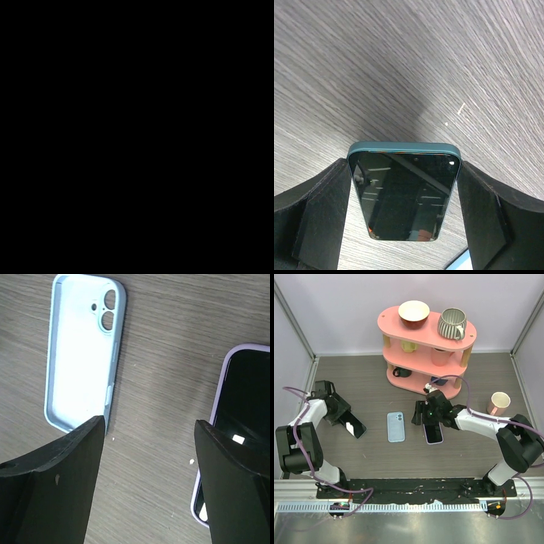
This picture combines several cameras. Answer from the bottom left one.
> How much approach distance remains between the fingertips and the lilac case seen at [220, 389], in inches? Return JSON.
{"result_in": 1.2}
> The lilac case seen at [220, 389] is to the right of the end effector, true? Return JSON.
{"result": true}
